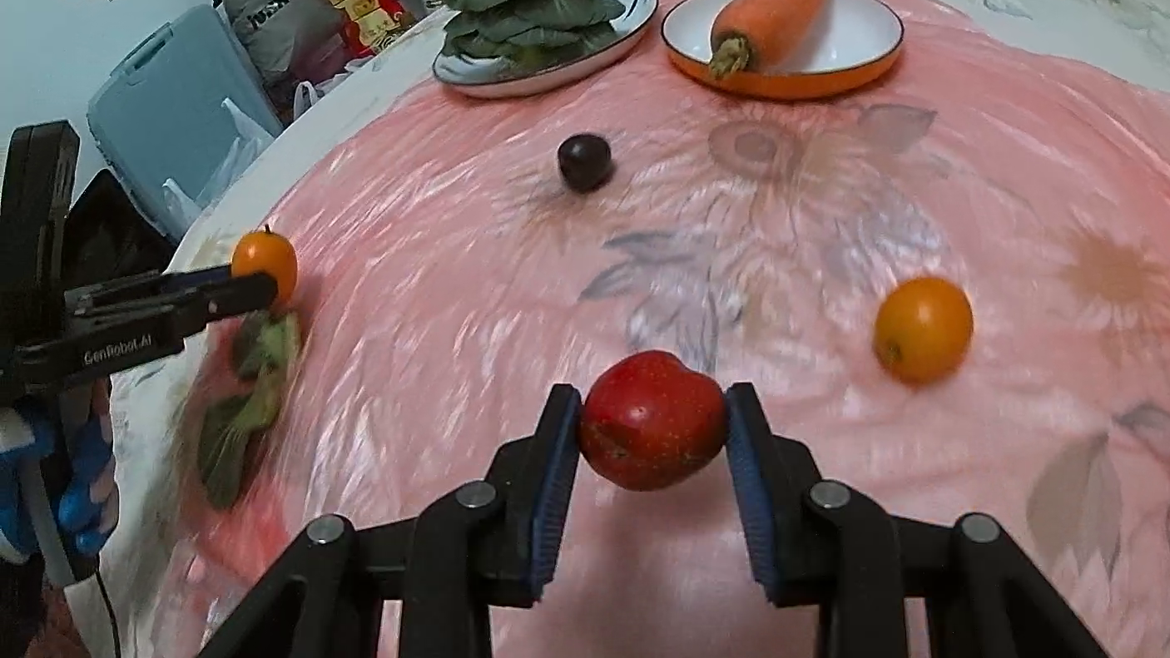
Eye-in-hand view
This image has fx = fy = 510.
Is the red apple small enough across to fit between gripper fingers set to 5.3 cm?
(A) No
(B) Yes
B
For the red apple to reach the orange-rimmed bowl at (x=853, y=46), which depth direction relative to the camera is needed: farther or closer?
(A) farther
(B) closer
A
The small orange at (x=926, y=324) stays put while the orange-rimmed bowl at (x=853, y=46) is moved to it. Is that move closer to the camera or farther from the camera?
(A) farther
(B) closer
B
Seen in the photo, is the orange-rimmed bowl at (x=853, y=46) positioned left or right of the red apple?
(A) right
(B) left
A
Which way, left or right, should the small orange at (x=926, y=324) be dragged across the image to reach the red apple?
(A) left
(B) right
A
